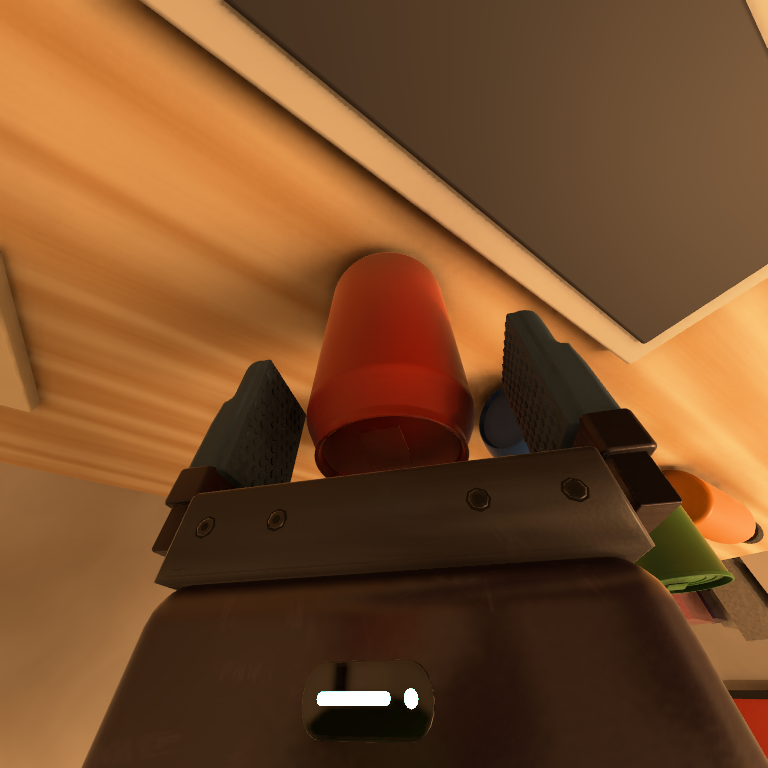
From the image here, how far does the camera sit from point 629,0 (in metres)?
0.096

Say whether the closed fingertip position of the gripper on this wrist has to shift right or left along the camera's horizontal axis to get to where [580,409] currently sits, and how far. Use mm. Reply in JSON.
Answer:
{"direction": "right", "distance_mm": 46}

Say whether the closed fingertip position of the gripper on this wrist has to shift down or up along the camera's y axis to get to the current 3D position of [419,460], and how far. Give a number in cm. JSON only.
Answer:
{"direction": "down", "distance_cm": 3.4}

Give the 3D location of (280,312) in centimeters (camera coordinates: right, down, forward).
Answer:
(-6.9, -4.8, 20.0)

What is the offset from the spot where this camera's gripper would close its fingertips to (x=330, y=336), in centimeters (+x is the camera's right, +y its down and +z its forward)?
(-2.5, -1.4, -0.6)

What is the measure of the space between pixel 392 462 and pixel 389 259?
10.2 centimetres

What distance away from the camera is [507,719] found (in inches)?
1.50

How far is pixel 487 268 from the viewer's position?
17.9 cm

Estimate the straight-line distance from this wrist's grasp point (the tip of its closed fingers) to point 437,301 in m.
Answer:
0.041

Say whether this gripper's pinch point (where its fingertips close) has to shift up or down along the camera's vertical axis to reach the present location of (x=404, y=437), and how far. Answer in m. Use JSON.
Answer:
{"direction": "down", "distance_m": 0.024}

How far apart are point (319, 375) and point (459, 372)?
51mm

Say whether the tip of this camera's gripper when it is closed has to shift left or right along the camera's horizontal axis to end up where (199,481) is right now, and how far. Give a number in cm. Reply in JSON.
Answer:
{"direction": "left", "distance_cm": 5.5}

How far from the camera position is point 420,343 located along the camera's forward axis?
10.5 cm

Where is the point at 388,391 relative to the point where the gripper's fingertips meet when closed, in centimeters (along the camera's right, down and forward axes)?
(-0.2, 0.8, -3.9)

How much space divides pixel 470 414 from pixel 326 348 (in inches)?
2.42

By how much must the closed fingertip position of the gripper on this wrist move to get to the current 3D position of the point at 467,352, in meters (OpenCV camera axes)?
(0.060, -0.018, 0.093)

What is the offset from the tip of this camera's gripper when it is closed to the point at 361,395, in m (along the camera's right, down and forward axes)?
(-0.010, 0.009, -0.038)

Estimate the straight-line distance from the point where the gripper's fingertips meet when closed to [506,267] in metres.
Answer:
0.090

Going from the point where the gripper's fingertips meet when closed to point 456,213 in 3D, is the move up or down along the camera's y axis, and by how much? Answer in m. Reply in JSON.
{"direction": "up", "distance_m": 0.076}

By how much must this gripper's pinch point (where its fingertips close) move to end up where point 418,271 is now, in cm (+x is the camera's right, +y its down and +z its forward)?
(1.4, -5.2, 2.0)
